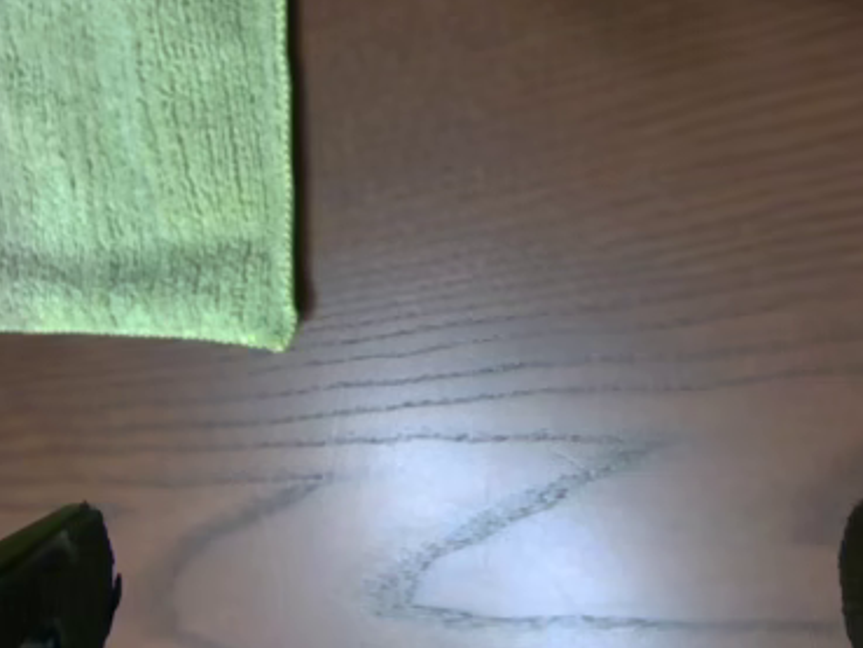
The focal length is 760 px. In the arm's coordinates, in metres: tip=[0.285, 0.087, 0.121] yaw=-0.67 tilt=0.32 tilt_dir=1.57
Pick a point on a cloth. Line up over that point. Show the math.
Cloth: at (8, 69)
Spot straight below the gripper: (558, 322)
Offset right in the picture ≈ -0.178 m
Offset up in the picture ≈ 0.075 m
Picture right, in the arm's axes = (cos(yaw), sin(yaw)) = (cos(-0.67), sin(-0.67)) = (0.784, -0.621)
Picture up, in the arm's axes = (-sin(yaw), cos(yaw)) = (0.621, 0.784)
Move = offset right * picture right + offset up * picture up = -0.178 * (0.784, -0.621) + 0.075 * (0.621, 0.784) = (-0.093, 0.169) m
Goal = tip + move = (0.285, 0.087) + (-0.093, 0.169) = (0.192, 0.256) m
Distance to move = sqrt((-0.093)^2 + 0.169^2) = 0.193 m
Lined up already (within 0.02 m)? 0.193 >= 0.02, so no
